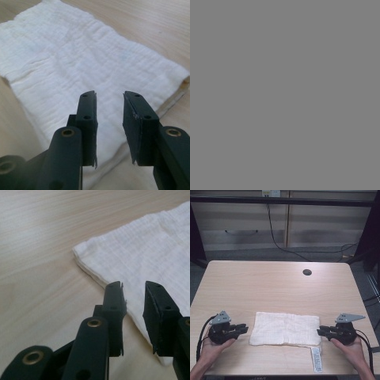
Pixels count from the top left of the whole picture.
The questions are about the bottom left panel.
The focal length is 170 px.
does the camera sit more than 0.33 m from the cloth at pixel (170, 254)
(Y/N)
Answer:
N
Identify whichever of the spot at (13, 301) and the spot at (150, 234) lies farther from the camera.
Answer:
the spot at (150, 234)
Need to know the nearer one: the spot at (26, 280) or the spot at (92, 201).
Answer:
the spot at (26, 280)
Please tell me the depth of the spot at (7, 313) as seen from the camera.
Answer:
about 0.153 m
For this image, determine the depth of the spot at (160, 249).
Answer:
about 0.220 m
How far back from the lens is the spot at (67, 280)?
Answer:
about 0.179 m
What distance separates the spot at (67, 280) from the cloth at pixel (170, 254)?
Answer:
about 0.137 m
